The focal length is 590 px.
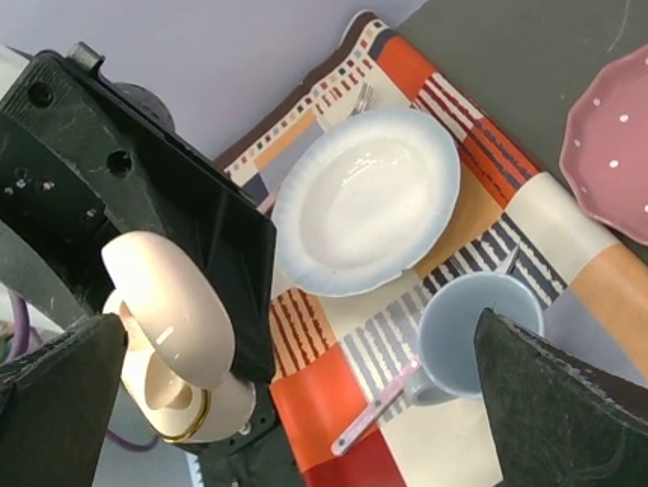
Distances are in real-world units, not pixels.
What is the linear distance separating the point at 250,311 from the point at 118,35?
584 millimetres

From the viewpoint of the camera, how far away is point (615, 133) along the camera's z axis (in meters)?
0.488

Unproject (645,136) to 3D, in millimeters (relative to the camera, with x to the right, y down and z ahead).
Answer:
(257, -85, 472)

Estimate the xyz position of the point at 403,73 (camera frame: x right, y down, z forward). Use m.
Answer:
(0.088, -0.189, 0.657)

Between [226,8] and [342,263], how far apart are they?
1.129ft

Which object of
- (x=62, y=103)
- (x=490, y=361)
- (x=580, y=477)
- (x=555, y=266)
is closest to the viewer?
(x=580, y=477)

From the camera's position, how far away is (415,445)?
475 millimetres

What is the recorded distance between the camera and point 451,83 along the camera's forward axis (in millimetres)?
606

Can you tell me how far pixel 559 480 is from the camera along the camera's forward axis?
0.336ft

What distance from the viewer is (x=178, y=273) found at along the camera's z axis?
0.148 metres

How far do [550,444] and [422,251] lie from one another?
405mm

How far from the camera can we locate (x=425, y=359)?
0.398m

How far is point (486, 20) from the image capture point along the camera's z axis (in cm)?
63.9

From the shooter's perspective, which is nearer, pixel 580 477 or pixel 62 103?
pixel 580 477

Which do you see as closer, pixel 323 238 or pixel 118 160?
pixel 118 160

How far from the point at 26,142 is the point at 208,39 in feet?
1.813

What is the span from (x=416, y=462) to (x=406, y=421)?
0.034 meters

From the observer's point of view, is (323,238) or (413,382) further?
(323,238)

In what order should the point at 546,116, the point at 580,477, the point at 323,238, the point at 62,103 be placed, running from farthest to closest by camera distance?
the point at 323,238 > the point at 546,116 > the point at 62,103 > the point at 580,477

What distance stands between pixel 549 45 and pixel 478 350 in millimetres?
512

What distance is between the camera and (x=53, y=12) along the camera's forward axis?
0.626 m

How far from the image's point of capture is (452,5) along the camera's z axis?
678 millimetres

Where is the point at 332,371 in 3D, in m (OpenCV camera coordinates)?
(0.008, 0.119, 0.547)
